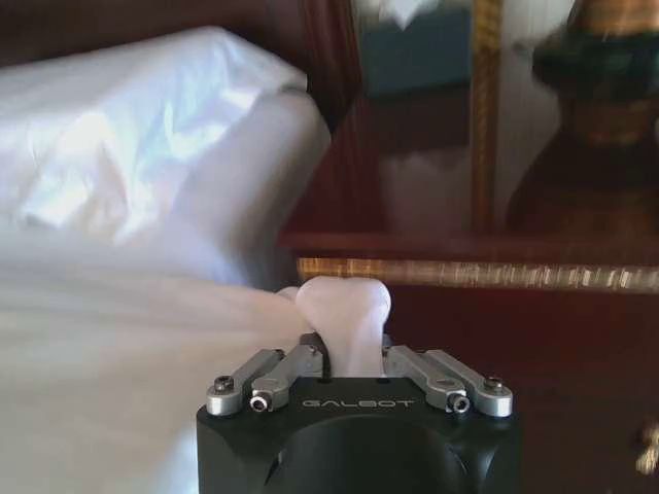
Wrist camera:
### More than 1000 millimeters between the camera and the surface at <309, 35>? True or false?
False

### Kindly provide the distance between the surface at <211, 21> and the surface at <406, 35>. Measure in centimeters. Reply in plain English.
The estimated distance from the surface at <406, 35> to the surface at <211, 21> is 37.0 centimeters.

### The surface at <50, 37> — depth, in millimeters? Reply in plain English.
From where the picture was taken, the surface at <50, 37> is about 820 millimeters away.

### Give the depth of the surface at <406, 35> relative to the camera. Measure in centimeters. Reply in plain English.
The estimated depth of the surface at <406, 35> from the camera is 60.9 centimeters.

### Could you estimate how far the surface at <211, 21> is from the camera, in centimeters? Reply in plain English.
Measured from the camera, the surface at <211, 21> is 73.9 centimeters away.

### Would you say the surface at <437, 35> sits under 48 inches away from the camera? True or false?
True

